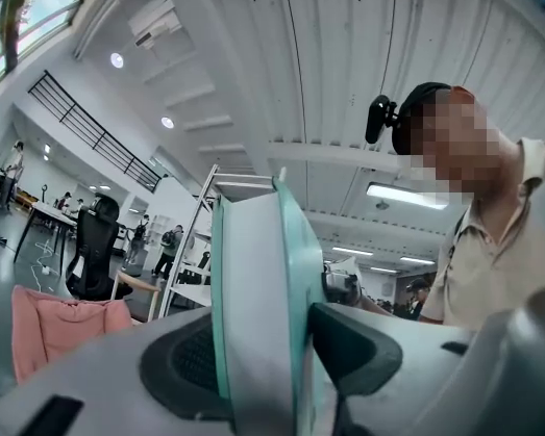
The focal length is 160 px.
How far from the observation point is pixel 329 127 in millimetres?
1592

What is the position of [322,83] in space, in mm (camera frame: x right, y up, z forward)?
(459, 1239, 1165)

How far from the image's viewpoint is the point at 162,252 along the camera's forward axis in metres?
3.751

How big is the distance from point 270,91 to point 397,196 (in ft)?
6.327

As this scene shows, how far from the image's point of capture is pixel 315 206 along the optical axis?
333.0 cm

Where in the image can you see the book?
(259, 313)

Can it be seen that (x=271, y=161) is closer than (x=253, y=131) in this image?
No

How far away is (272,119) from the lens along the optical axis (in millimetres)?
1698

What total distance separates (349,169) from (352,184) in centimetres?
37.6

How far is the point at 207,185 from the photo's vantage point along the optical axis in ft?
3.911

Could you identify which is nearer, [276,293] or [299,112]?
[276,293]

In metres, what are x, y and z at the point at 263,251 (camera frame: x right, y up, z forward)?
(-0.004, -0.016, 0.073)

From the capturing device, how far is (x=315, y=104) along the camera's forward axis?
54.68 inches

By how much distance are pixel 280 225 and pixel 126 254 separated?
6.052 m

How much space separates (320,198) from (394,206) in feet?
4.613

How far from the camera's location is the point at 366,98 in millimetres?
1145

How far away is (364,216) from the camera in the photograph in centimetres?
313.8

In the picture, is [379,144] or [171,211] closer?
[379,144]
